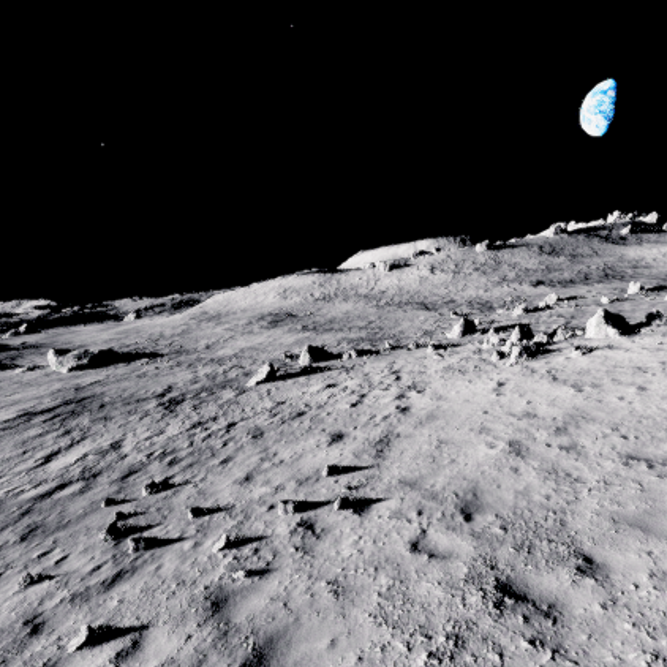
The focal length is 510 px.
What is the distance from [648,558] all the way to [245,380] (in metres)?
27.5

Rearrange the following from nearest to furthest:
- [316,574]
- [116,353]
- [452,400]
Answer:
1. [316,574]
2. [452,400]
3. [116,353]

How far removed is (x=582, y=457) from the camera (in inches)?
343

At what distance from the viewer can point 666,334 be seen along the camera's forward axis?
1671 centimetres

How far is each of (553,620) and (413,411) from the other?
998cm

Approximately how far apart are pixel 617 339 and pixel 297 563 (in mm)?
15911

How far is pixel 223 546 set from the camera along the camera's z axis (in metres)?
8.51

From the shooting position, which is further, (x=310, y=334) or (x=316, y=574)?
(x=310, y=334)

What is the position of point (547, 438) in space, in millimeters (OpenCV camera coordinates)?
(4470, 2216, 10008)

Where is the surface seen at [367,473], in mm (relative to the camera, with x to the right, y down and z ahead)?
(750, 3048, 10603)

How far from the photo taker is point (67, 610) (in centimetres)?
768

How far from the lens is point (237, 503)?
10.6 meters

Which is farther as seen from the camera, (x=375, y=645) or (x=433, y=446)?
(x=433, y=446)

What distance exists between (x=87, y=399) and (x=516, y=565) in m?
32.8

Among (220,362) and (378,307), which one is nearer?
(220,362)

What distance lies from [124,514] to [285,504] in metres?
4.26

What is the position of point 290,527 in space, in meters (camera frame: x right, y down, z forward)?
(-0.76, 3.48, 8.81)

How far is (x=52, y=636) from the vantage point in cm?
705

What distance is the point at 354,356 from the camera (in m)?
33.2

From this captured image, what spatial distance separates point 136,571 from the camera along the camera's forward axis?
8.47 m

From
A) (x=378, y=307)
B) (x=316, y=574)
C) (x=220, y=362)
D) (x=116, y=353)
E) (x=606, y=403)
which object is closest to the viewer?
(x=316, y=574)

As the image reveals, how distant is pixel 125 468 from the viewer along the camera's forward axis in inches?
624

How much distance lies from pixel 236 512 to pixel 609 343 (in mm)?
14611
